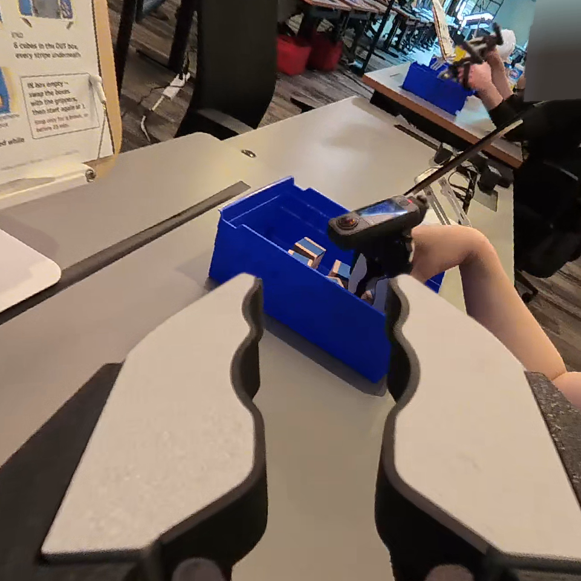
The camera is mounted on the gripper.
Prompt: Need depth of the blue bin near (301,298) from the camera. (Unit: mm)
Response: 604

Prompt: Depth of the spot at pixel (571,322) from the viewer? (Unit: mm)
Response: 2853

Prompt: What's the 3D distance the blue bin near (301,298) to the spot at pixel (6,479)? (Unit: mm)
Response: 534

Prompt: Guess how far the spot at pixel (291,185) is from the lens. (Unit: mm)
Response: 769

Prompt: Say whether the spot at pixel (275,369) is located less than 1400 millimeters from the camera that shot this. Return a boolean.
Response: True

